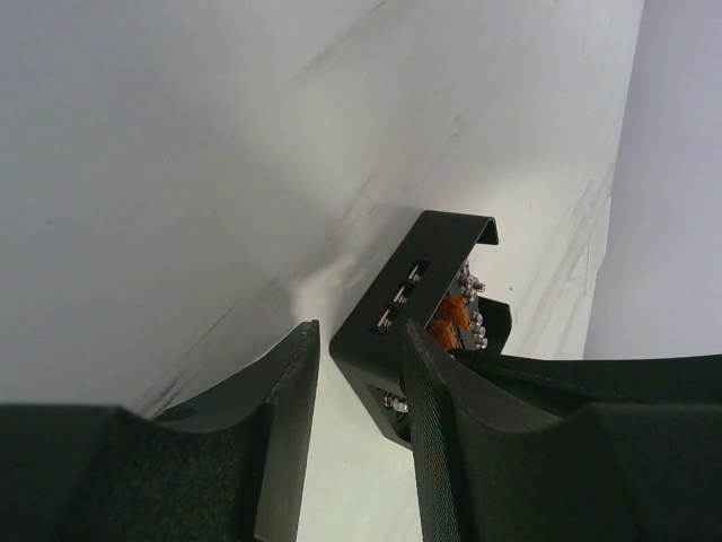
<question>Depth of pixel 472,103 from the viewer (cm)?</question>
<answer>approx. 22.5 centimeters</answer>
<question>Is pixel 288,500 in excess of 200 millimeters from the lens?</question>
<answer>no</answer>
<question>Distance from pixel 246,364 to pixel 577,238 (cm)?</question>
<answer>approx. 44.2 centimeters</answer>
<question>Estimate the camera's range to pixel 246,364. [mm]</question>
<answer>approx. 140 millimeters</answer>
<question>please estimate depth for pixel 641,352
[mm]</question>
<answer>approx. 670 millimeters</answer>
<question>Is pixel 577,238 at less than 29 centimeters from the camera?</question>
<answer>no</answer>
